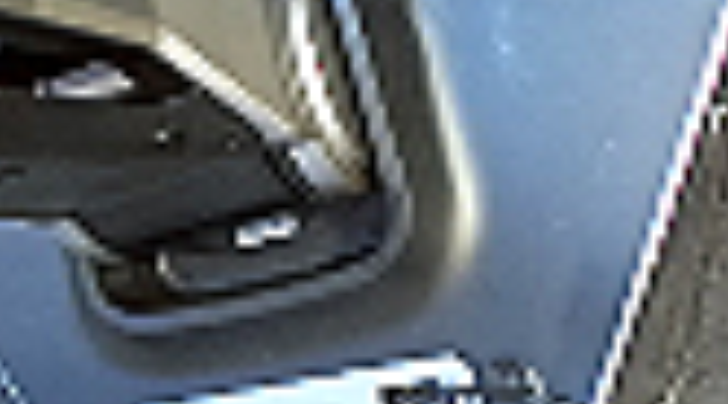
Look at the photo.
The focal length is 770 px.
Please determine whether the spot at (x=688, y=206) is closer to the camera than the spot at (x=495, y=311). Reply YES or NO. NO
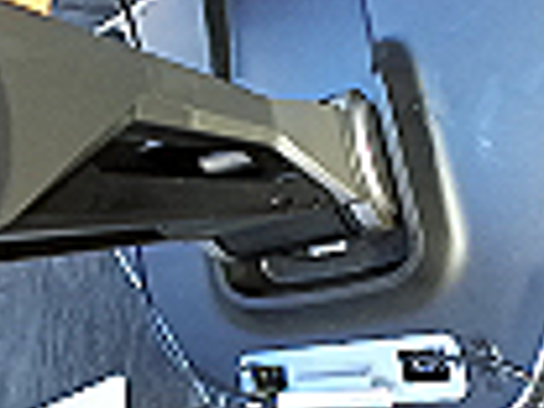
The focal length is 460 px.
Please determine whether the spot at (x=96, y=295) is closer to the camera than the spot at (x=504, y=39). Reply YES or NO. NO
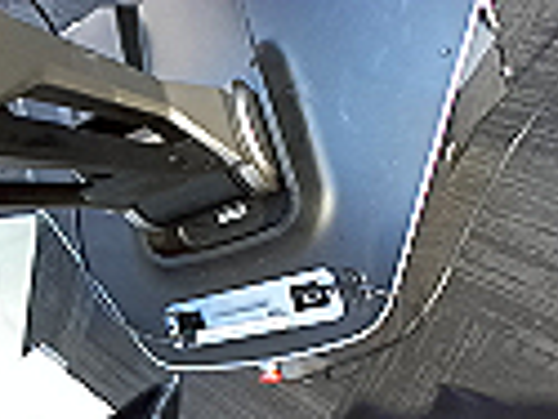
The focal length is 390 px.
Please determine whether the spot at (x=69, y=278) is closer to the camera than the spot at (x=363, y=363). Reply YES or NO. NO
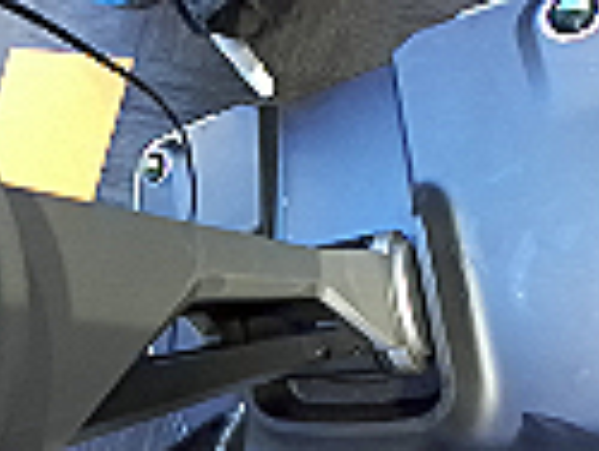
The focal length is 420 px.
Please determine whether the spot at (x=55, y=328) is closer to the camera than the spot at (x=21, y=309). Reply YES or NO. NO
